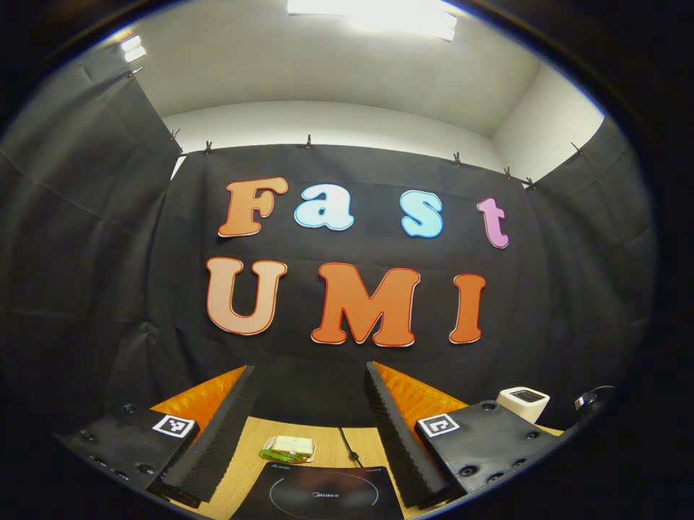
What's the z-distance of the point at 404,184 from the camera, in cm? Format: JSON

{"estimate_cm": 93.4}

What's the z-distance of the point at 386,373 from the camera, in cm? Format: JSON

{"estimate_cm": 12.4}

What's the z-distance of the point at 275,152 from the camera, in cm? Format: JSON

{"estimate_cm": 97.8}

